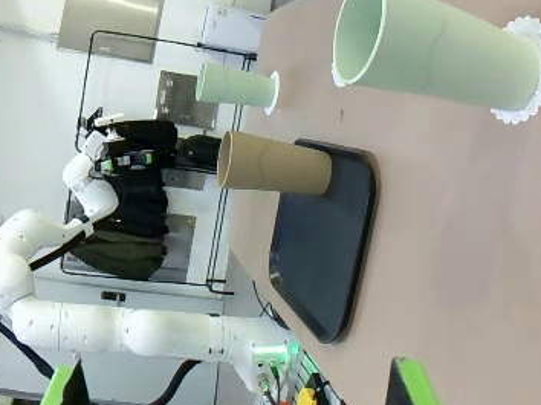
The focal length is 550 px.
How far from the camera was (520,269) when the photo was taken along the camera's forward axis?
0.422 metres

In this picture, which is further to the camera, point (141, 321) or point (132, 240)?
point (132, 240)

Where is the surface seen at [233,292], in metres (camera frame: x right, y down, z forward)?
(-0.310, 0.755, 4.596)

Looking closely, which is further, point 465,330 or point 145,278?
point 145,278

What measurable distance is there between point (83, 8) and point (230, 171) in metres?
4.005

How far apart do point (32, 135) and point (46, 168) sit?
0.304m

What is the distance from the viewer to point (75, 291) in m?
4.499

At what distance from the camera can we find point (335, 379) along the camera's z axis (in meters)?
0.712

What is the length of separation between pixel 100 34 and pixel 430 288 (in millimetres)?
4249

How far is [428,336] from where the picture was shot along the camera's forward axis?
0.531 metres

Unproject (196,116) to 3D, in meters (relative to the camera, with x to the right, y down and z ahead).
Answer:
(-0.607, -0.711, 4.527)

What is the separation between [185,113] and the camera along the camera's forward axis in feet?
14.763

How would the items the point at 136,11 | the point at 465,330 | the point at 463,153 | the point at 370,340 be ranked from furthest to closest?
the point at 136,11, the point at 370,340, the point at 463,153, the point at 465,330

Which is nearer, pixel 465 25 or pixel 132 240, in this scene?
pixel 465 25

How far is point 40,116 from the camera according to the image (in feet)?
13.884

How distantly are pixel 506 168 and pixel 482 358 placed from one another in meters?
0.165

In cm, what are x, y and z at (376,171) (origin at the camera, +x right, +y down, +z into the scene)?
(13.3, -3.9, 68.6)

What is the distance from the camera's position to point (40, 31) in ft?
13.506

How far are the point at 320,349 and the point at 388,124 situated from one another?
330mm

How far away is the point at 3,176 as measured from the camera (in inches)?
166.95

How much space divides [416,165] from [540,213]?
8.14 inches

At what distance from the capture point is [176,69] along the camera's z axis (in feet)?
14.505

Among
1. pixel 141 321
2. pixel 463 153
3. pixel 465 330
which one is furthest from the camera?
pixel 141 321
